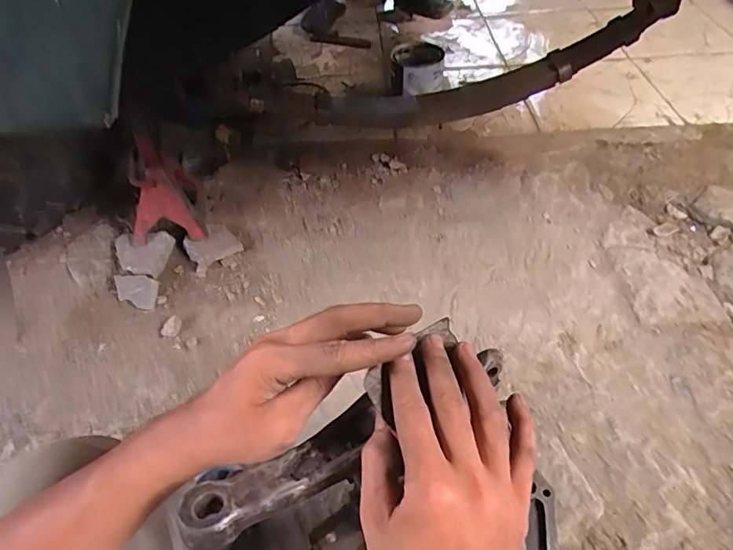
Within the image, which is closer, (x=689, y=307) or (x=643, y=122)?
(x=689, y=307)

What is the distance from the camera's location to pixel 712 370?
894 mm

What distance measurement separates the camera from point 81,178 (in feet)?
3.637

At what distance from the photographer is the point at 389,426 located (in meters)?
0.271

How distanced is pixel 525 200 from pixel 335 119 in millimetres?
498

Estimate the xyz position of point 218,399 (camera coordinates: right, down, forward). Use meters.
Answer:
(-0.084, 0.071, 0.283)

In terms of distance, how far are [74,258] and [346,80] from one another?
0.955m

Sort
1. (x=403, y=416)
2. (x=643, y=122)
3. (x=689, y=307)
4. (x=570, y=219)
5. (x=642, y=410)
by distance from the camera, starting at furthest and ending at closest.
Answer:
(x=643, y=122) > (x=570, y=219) > (x=689, y=307) > (x=642, y=410) > (x=403, y=416)

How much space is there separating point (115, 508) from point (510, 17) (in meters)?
2.012

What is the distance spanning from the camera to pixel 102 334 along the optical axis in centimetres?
99.3

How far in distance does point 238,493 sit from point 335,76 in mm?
1480

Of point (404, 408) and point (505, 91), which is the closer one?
point (404, 408)

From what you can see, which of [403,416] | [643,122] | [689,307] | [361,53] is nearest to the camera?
[403,416]

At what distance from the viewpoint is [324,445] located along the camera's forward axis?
0.987ft

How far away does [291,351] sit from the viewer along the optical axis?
278 millimetres

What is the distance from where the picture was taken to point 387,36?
1702 mm

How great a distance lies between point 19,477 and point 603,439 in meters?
0.808

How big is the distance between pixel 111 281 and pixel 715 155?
4.883 feet

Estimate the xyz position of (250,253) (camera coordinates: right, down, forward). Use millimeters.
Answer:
(-257, -48, 1098)

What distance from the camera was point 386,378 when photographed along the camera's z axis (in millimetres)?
281

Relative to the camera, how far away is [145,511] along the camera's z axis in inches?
11.26

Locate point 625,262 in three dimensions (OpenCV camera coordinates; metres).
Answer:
(0.546, -0.027, 1.044)

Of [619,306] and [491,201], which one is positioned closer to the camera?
[619,306]
